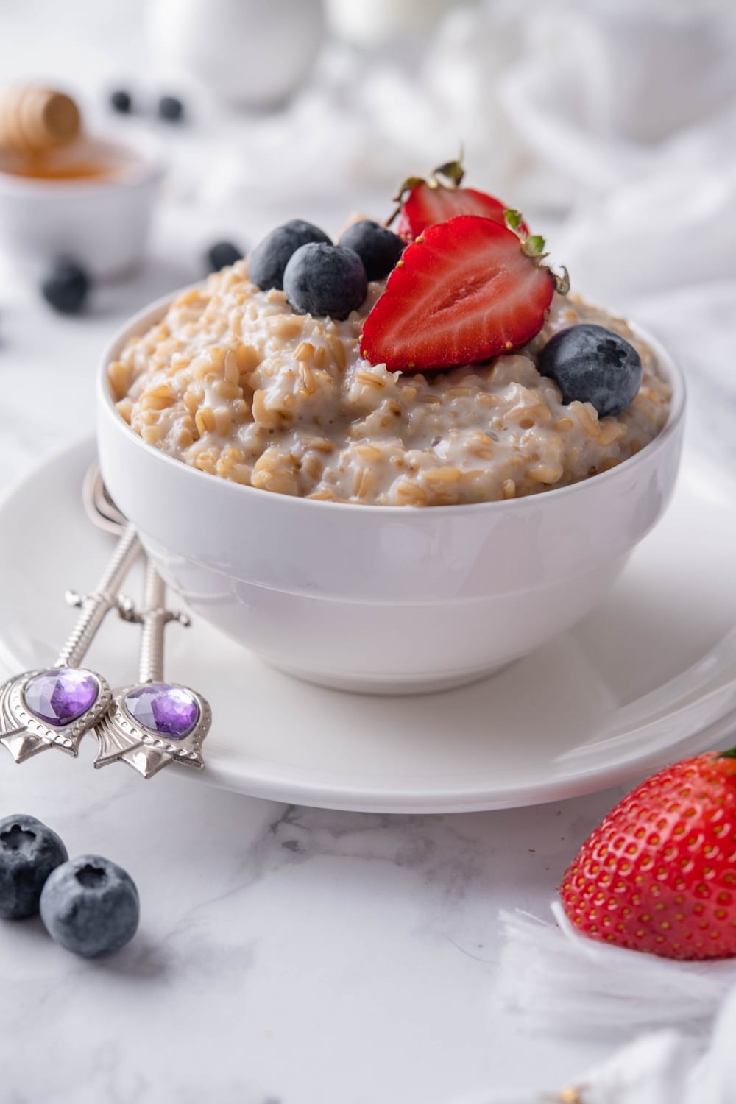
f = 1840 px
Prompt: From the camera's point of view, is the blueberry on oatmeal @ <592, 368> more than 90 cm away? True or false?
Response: false

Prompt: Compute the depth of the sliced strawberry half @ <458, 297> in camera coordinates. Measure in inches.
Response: 14.7 in

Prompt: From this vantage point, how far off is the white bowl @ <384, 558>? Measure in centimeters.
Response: 35.6 cm

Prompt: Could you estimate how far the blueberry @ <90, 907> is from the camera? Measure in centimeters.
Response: 33.3 cm

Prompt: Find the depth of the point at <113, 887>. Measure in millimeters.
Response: 337 mm

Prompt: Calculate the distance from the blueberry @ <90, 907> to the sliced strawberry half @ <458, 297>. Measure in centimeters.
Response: 14.1 cm

